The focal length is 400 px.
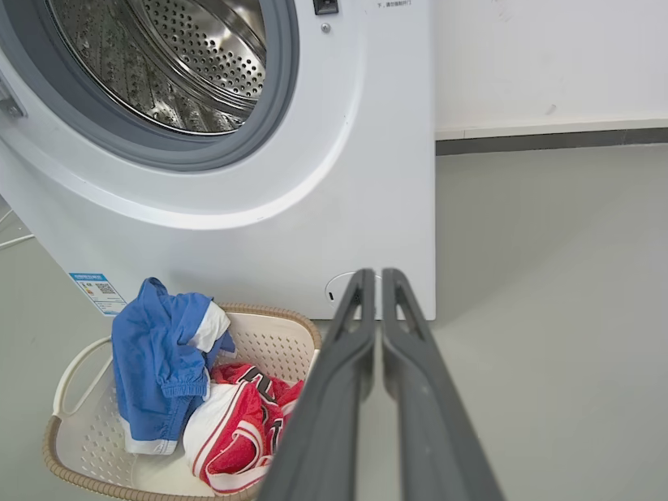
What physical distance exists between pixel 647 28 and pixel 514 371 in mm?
813

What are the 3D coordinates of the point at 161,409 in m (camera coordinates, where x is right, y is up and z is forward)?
(-0.229, -0.211, 0.547)

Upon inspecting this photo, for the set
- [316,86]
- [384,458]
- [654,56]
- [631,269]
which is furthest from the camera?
[654,56]

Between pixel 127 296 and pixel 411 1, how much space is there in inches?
24.95

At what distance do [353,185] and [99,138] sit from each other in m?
0.325

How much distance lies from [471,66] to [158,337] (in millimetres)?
856

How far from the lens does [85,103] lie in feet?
1.734

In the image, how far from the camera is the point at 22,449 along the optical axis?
0.634m

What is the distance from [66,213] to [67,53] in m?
0.214

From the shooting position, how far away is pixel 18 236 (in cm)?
113.9

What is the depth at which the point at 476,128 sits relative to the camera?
1.002m

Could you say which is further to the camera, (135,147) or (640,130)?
(640,130)

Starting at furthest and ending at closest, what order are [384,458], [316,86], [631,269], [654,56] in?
[654,56] → [631,269] → [384,458] → [316,86]

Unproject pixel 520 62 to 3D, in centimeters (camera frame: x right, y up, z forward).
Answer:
(42.7, 43.4, 89.2)

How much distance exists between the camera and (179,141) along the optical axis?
0.539 metres

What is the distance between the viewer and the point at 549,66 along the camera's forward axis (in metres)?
0.888

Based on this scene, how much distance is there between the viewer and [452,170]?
1.018 m

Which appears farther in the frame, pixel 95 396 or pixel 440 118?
pixel 440 118

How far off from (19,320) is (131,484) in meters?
0.538

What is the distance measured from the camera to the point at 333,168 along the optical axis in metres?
0.471

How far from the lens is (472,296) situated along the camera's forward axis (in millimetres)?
702

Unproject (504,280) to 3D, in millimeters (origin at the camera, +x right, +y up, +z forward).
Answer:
(313, -55, 714)
